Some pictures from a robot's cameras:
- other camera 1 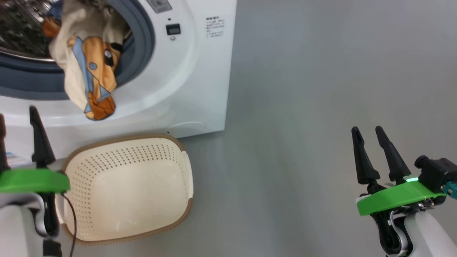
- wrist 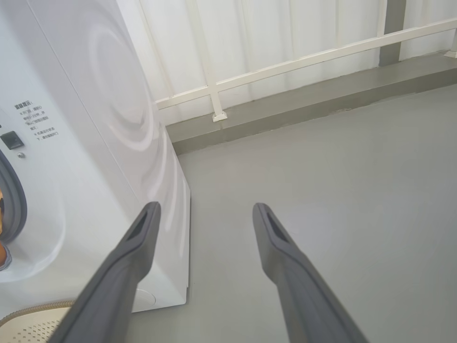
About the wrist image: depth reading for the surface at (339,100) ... 1106mm
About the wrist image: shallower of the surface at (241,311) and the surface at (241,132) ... the surface at (241,311)
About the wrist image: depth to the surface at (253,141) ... 1105mm
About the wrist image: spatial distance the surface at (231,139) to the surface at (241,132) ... 55mm
